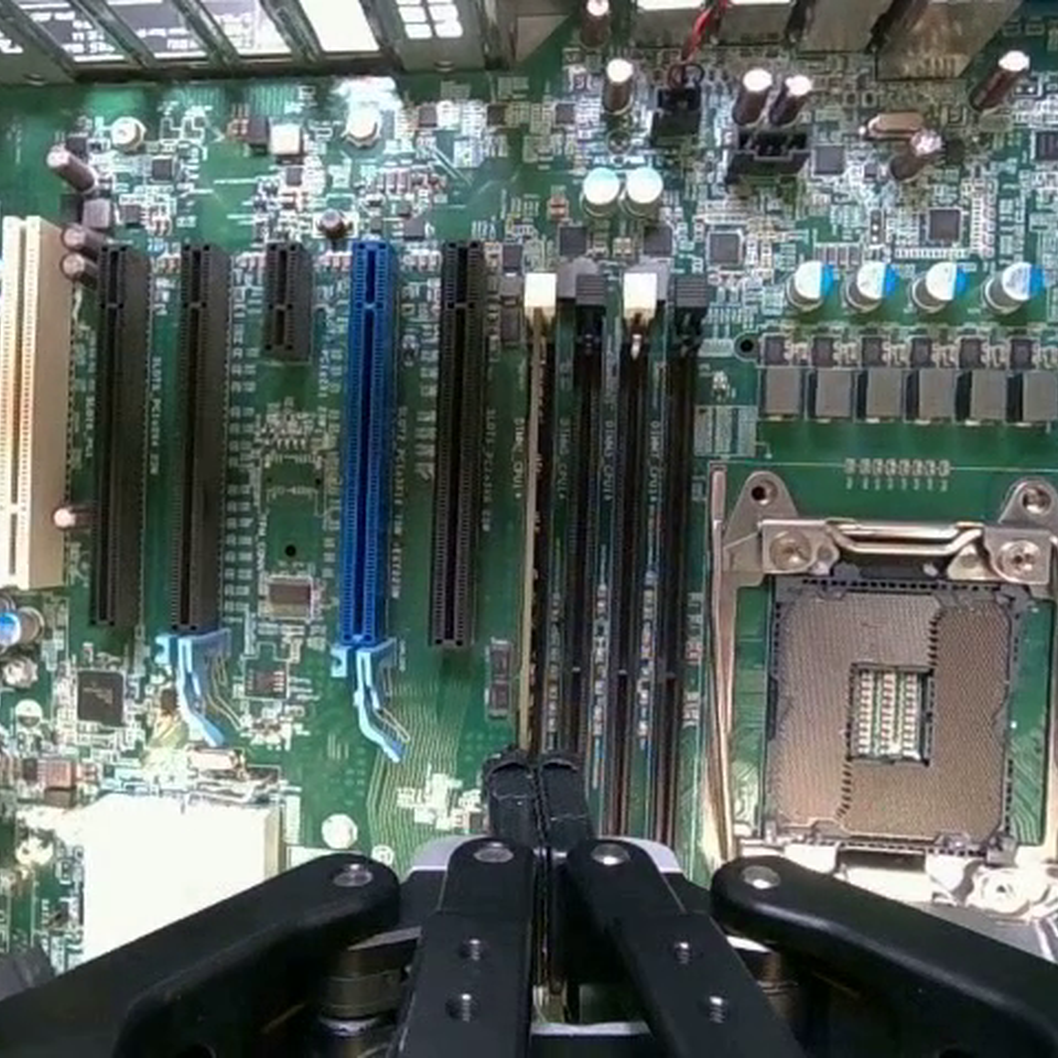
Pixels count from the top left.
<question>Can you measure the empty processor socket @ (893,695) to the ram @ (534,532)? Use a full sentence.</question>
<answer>The segment joining the empty processor socket @ (893,695) and the ram @ (534,532) has a length of 9cm.</answer>
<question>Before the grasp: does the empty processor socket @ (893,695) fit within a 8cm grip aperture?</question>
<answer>Yes.</answer>
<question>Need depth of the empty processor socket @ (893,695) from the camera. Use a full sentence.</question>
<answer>The z-distance from the camera to the empty processor socket @ (893,695) is 19cm.</answer>
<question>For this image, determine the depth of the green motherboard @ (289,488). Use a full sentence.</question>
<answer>The range from the camera to the green motherboard @ (289,488) is 21cm.</answer>
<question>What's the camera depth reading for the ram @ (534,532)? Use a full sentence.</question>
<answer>Looking through the camera, the ram @ (534,532) is about 19cm away.</answer>
